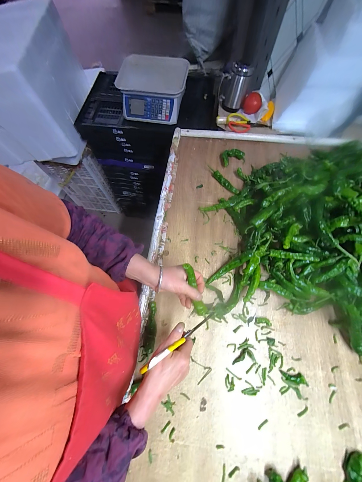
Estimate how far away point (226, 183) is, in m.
0.62
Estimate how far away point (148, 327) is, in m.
0.46
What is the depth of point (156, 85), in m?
0.72
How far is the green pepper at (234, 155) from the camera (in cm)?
66.6
